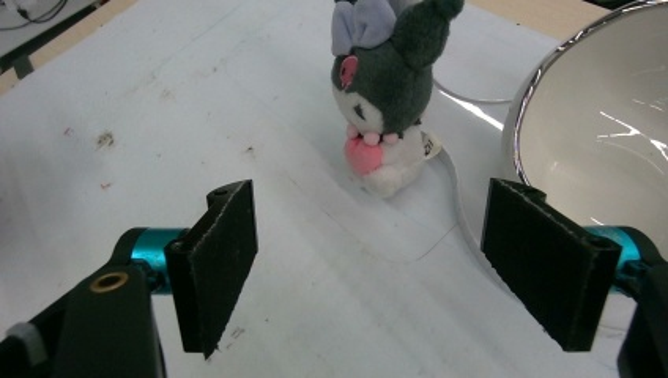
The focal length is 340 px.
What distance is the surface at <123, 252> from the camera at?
7.6 cm or so.
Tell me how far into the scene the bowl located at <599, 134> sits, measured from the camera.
I'd say 21.5 cm.
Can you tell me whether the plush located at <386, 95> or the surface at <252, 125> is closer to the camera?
Looks like the plush located at <386, 95>.
